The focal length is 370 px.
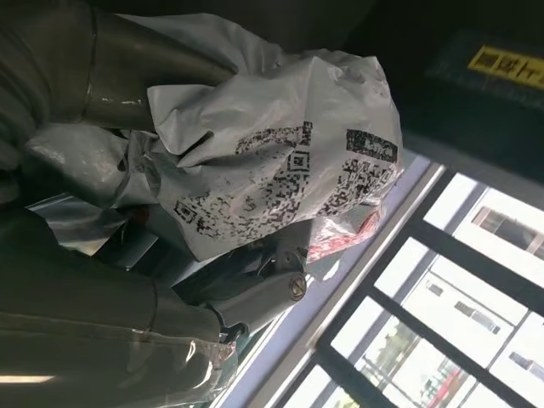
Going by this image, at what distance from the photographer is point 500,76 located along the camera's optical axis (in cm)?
26.4

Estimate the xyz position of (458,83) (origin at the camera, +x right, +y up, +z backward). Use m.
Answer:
(0.141, 0.091, -0.277)

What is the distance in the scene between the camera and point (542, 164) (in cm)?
22.8

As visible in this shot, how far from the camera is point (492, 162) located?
24.3cm

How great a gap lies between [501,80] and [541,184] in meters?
0.086

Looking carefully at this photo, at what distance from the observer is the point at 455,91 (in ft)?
0.905

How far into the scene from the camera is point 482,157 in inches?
9.74

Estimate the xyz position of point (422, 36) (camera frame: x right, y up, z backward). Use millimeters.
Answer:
(127, 142, -310)

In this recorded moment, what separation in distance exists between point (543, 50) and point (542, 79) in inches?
1.01

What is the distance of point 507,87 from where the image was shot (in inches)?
10.13

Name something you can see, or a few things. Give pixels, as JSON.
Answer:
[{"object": "package", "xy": [280, 161]}]

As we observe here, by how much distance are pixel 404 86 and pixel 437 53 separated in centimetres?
3.7

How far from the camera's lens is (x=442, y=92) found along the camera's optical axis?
0.281m

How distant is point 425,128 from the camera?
27.5 centimetres

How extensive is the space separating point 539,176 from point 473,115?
0.063 meters
